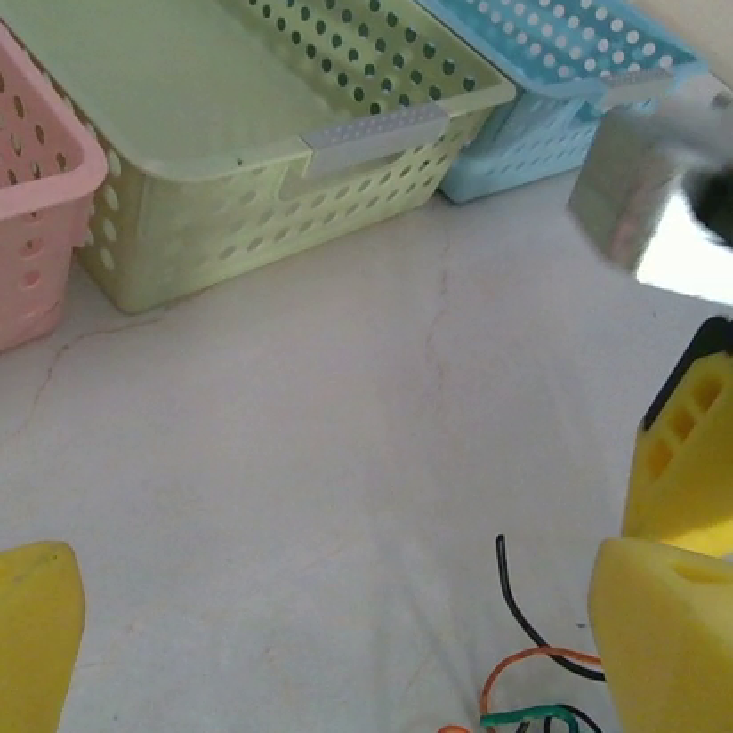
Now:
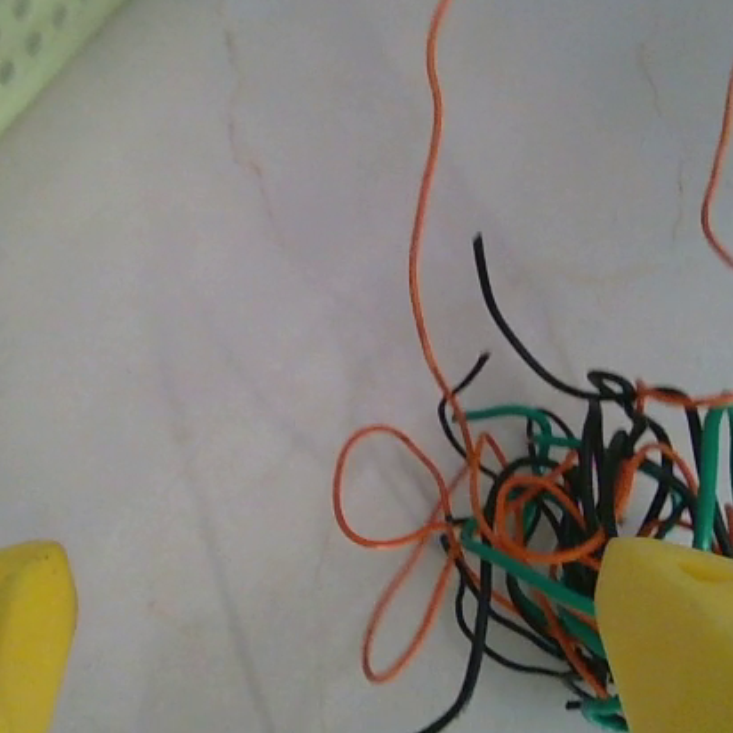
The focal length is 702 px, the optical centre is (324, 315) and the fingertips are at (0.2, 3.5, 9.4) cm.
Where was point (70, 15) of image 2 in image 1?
[355, 212]
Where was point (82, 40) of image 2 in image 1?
[348, 231]
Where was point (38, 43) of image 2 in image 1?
[331, 219]
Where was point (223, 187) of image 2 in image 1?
[412, 372]
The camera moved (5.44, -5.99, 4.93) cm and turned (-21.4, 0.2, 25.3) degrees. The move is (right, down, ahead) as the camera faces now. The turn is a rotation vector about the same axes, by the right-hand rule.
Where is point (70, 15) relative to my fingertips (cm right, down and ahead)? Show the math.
Same point in image 1: (355, 212)
Lens distortion: small
With the camera's turn undone = (355, 212) rotated by (21.4, -0.2, -25.3) degrees = (240, -80)
Parallax in x = 240 − 70 = 170 px
Pixels from centre = 240 − 324 = -84 px
Depth = (focal length × move right − pixels from centre × move ahead) ÷ parallax = (702 × 5.44 − (-84) × 4.93) ÷ 170 = (3818.88 − (-414.12)) ÷ 170 = 4233 ÷ 170 = 24.9 cm
Right of the camera ≈ -9.1 cm
Down from the camera ≈ -10.8 cm
Offset = (right, down, depth) − fingertips = (-9.1, -10.8, 24.9) − (0.2, 3.5, 9.4) = (-9.3, -14.3, 15.5) cm
Would closing now pinch that exact spot? no
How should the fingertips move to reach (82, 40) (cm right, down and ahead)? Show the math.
Same point in image 1: (348, 231)
Lens distortion: small
With the camera's turn undone = (348, 231) rotated by (21.4, -0.2, -25.3) degrees = (243, -54)
Parallax in x = 243 − 82 = 161 px
Pixels from centre = 243 − 324 = -81 px
Depth = (focal length × move right − pixels from centre × move ahead) ÷ parallax = (702 × 5.44 − (-81) × 4.93) ÷ 161 = (3818.88 − (-399.33)) ÷ 161 = 4218.21 ÷ 161 = 26.2 cm
Right of the camera ≈ -9.1 cm
Down from the camera ≈ -10.4 cm
Offset = (right, down, depth) − fingertips = (-9.1, -10.4, 26.2) − (0.2, 3.5, 9.4) = (-9.3, -13.9, 16.8) cm
Would closing now pinch that exact spot? no
